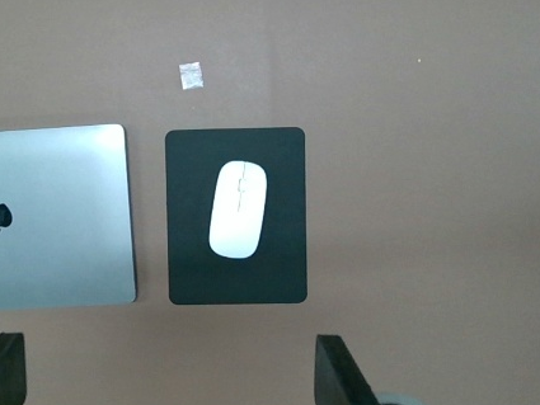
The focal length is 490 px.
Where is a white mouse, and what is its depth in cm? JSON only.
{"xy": [239, 211], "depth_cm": 56.3}
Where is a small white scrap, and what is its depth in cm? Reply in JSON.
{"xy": [189, 76], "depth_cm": 57.5}
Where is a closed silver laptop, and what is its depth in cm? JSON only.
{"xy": [3, 220], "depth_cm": 57.4}
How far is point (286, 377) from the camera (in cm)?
58.3
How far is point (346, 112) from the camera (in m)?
0.57
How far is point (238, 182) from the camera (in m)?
0.57
